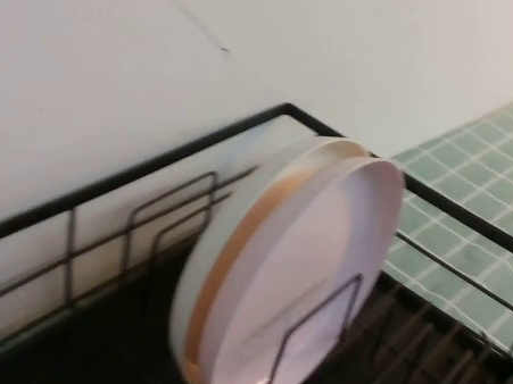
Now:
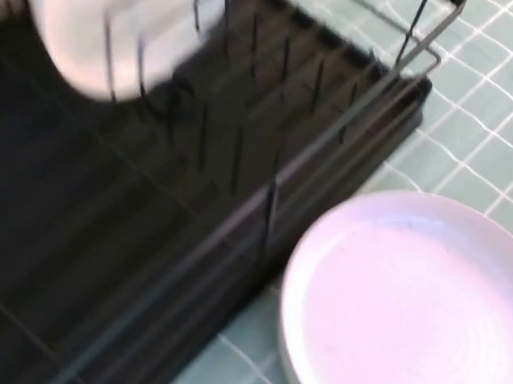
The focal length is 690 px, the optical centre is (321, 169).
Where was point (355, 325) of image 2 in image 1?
out of view
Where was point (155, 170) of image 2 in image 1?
out of view
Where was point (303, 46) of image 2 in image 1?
[435, 346]
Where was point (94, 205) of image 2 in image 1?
out of view
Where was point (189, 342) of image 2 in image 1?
out of view
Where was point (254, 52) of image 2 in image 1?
[388, 353]
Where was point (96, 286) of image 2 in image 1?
out of view
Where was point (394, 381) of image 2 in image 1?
out of view
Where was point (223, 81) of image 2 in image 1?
out of view
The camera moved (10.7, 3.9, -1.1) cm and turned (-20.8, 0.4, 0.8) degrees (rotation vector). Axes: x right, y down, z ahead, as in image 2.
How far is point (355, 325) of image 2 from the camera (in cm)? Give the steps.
Match in image 1: out of view, so can't triangulate
Depth by eye: about 43.6 cm
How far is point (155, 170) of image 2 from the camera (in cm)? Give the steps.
Match in image 1: out of view, so can't triangulate
Depth by eye: about 50.0 cm
